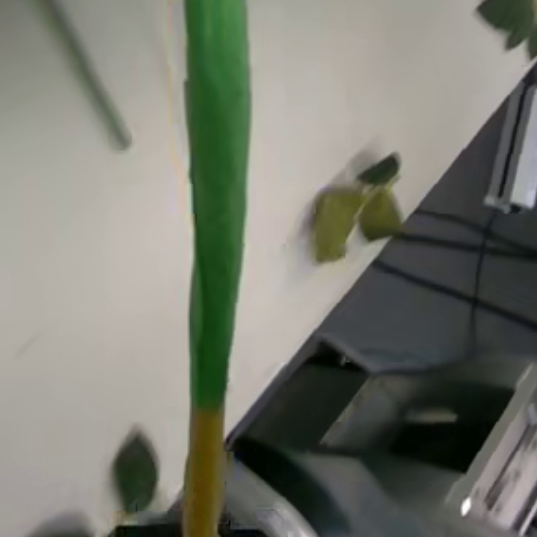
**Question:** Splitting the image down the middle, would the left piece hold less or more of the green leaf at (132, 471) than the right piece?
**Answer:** More

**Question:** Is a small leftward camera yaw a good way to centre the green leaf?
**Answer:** Yes

